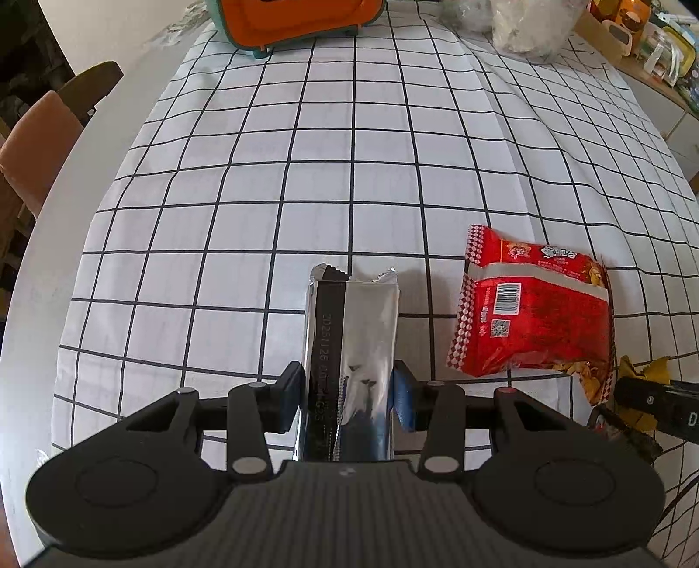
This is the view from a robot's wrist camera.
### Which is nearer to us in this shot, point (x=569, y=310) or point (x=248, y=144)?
Point (x=569, y=310), by the look of it.

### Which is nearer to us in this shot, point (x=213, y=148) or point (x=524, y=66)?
Point (x=213, y=148), by the look of it.

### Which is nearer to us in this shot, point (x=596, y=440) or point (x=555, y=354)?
Point (x=596, y=440), by the look of it.

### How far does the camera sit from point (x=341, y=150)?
About 22.9 cm from the camera.

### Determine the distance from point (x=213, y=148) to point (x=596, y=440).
Close to 28.9 cm.

